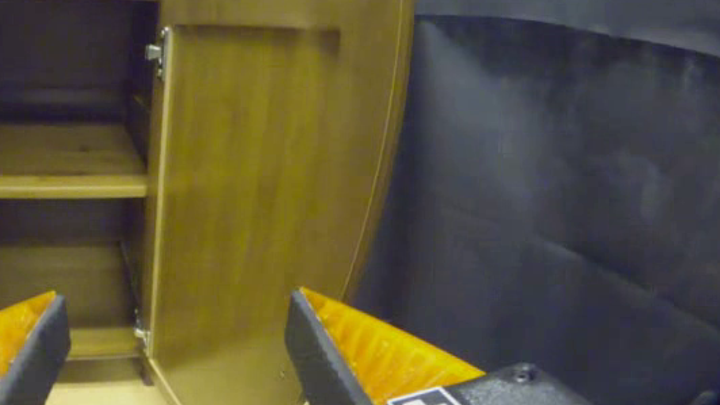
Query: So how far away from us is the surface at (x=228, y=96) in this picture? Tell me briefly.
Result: Estimated at 27.9 cm.
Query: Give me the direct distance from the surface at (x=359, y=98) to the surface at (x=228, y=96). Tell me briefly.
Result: About 12.5 cm apart.
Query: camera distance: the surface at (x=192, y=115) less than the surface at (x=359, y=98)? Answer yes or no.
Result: No.
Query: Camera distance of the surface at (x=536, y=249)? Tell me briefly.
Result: 82.5 cm from the camera.
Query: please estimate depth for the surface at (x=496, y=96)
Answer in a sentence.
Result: That's 82.6 cm.
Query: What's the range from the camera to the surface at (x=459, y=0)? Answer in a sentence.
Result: It's roughly 80.8 cm from the lens.
